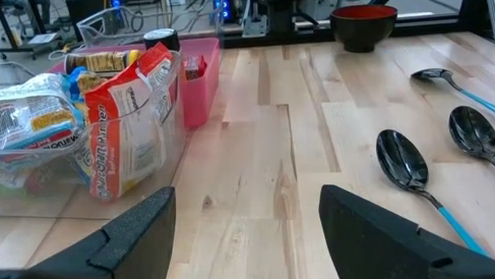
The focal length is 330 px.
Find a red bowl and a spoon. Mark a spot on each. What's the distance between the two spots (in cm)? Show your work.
Red bowl: pixel (363, 22), depth ≈ 56.1 cm
Spoon: pixel (404, 167), depth ≈ 29.4 cm
Difference across the image ≈ 24.1 cm
Depth difference = 56.1 − 29.4 = 26.7 cm
Straight-line distance = √(difference across the image² + depth difference²) = √(24.1² + 26.7²) = 36.0 cm
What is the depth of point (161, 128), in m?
0.30
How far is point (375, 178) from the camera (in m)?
0.31
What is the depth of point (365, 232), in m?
0.08
